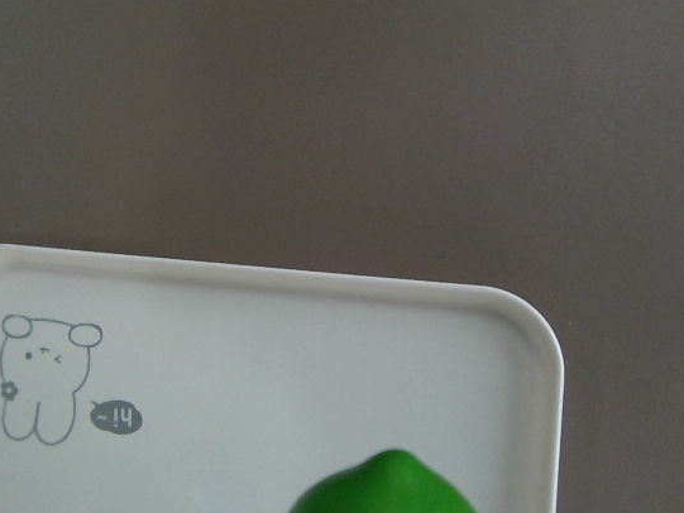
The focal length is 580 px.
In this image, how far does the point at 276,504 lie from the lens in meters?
0.263

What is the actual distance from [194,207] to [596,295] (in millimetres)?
193

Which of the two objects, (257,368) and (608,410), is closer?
(608,410)

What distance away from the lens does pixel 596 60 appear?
26.8 cm

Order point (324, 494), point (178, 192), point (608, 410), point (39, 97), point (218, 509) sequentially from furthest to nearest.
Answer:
point (39, 97), point (178, 192), point (218, 509), point (608, 410), point (324, 494)

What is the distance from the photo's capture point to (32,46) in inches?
12.98

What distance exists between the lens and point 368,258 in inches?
10.77

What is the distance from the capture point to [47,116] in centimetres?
32.1

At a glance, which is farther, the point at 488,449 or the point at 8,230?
the point at 8,230

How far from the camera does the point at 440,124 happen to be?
27.7 cm

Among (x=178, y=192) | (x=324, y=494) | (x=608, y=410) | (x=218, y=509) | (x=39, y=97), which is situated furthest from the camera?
(x=39, y=97)

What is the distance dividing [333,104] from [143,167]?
104 millimetres

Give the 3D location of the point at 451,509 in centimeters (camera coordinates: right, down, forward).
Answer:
(3.8, 8.8, 20.3)

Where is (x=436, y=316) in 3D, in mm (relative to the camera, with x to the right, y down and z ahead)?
(42, 27, 262)

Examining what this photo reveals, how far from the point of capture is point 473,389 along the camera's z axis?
0.834 ft

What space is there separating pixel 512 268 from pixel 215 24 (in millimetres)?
197

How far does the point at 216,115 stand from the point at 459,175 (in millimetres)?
127

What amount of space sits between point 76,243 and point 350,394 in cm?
16.5

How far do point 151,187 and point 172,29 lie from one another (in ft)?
0.285

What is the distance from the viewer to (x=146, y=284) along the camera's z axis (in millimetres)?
292

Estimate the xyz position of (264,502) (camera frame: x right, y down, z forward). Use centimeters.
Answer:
(-3.5, 11.2, 26.4)

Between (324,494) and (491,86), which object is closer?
(324,494)

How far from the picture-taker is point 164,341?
0.285 meters
